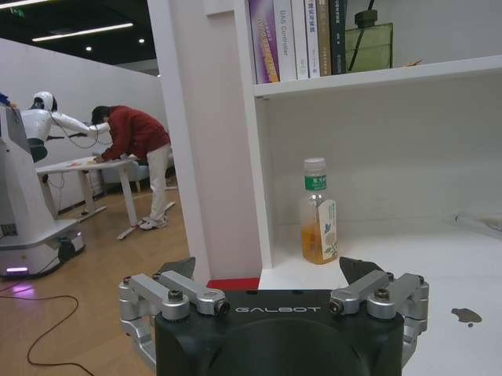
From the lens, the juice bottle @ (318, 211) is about 22.5 in away.
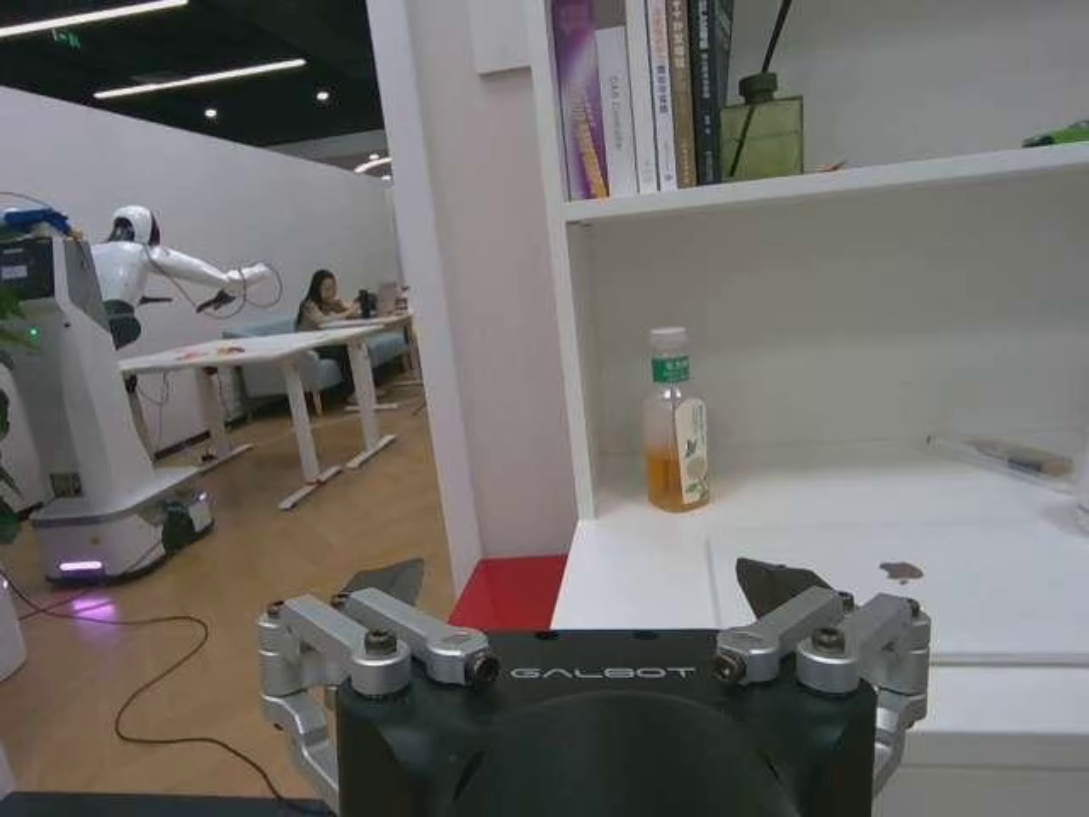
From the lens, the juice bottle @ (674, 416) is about 28.4 in away.
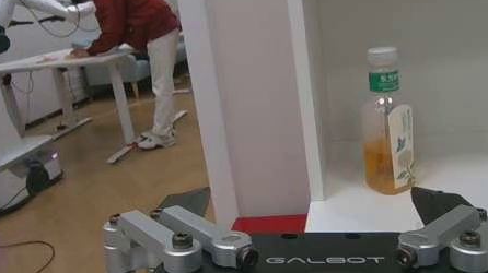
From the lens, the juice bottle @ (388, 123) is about 22.6 in away.
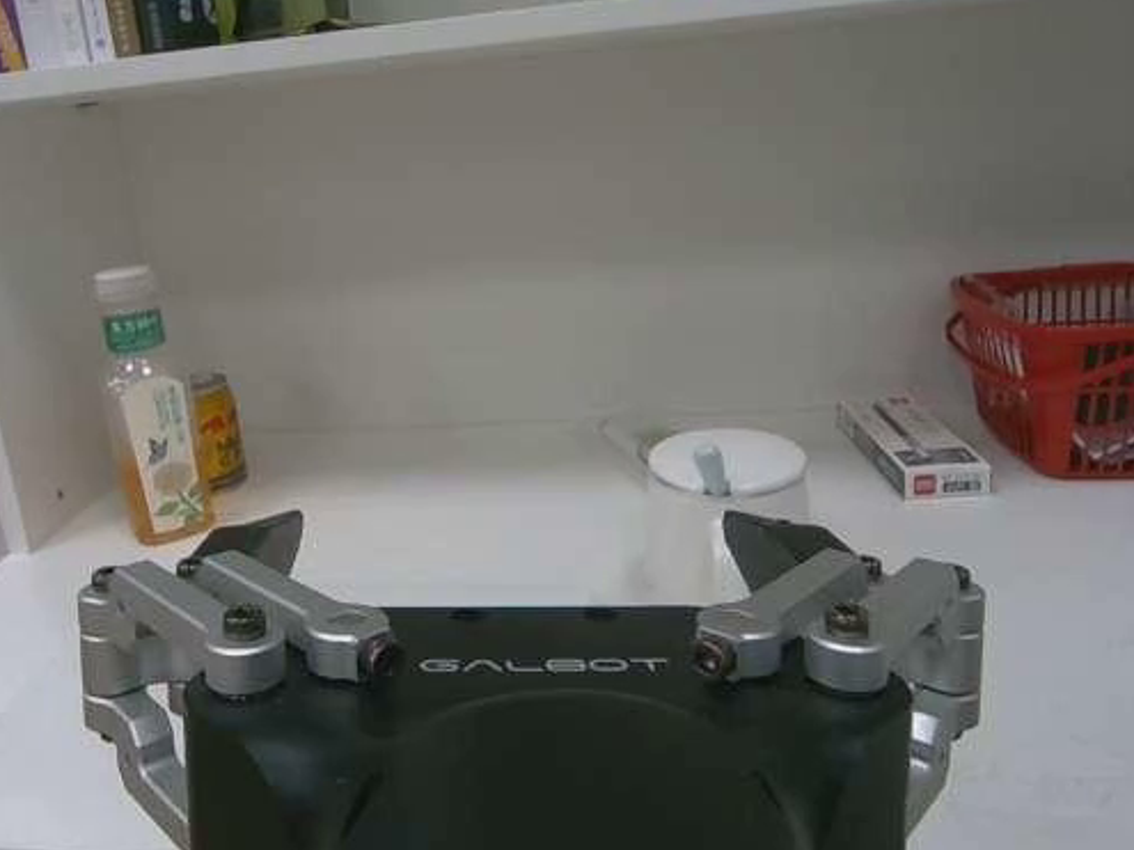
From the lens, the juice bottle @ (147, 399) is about 25.3 in away.
